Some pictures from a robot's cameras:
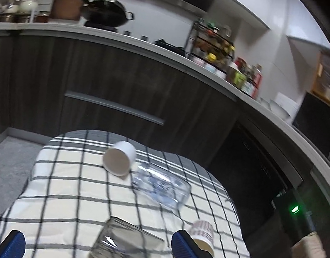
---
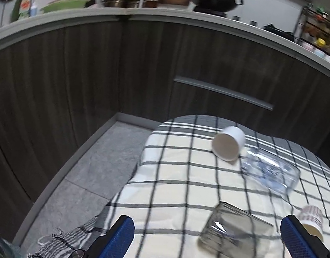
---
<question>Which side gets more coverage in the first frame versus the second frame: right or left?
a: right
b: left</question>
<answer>a</answer>
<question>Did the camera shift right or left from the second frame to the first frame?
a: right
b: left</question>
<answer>a</answer>
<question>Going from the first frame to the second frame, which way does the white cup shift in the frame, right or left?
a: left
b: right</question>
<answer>b</answer>
